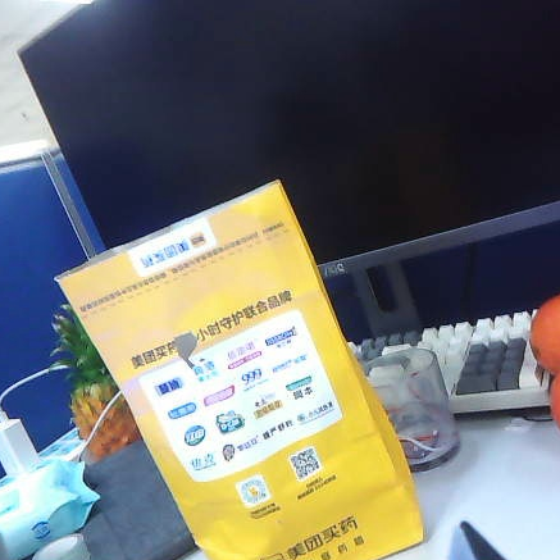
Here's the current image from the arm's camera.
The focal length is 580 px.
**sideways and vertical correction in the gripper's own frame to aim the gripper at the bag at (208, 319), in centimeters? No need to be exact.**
left by 4 and down by 12

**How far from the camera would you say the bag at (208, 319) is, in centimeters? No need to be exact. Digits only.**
38

